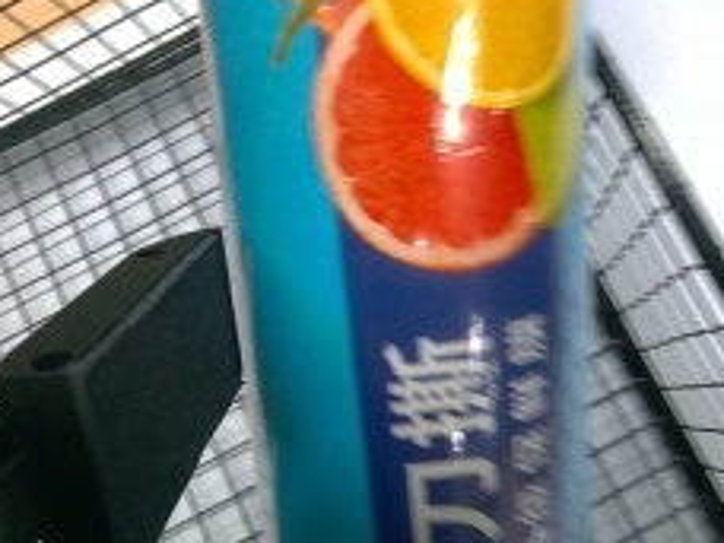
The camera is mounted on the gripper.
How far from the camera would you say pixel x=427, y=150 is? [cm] around 9.0 cm
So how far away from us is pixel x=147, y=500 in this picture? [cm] around 8.1 cm
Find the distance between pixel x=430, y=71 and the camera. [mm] around 88 mm
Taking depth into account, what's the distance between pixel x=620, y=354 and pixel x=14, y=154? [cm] around 21.3 cm
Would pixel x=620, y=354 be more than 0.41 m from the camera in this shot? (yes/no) no
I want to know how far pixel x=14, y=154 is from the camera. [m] around 0.253 m
